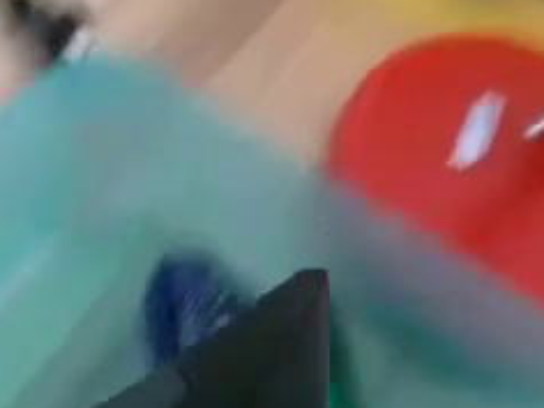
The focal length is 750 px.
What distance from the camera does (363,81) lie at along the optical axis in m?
0.29

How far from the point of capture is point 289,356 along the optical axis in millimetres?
82

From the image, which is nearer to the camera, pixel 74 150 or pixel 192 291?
pixel 192 291

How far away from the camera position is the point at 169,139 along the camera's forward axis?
0.771 ft

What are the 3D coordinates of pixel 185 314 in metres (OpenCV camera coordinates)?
(-0.023, 0.031, 0.216)

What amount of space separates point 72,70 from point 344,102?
4.98 inches

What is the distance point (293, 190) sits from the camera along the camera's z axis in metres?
0.22

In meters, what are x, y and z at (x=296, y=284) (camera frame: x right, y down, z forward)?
(0.004, 0.011, 0.100)

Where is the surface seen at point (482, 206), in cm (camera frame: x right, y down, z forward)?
(7.8, 0.1, 26.7)

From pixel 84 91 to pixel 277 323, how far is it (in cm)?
15.0

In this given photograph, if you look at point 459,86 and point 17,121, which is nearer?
point 17,121

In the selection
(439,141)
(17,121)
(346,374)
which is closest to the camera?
(17,121)

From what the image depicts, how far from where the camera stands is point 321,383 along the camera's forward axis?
0.323 feet

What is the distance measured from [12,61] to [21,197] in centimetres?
8.0

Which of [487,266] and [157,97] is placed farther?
[487,266]

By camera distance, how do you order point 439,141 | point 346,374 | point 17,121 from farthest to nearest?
point 439,141 → point 346,374 → point 17,121

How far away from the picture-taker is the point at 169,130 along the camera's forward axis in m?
0.23

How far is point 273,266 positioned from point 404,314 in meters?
0.05

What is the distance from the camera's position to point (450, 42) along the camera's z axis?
0.30 m

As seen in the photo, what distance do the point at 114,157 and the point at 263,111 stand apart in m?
0.07

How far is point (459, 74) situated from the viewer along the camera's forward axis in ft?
0.96

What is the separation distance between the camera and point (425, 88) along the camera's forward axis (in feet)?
0.94

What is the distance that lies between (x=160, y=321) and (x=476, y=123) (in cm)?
14.3
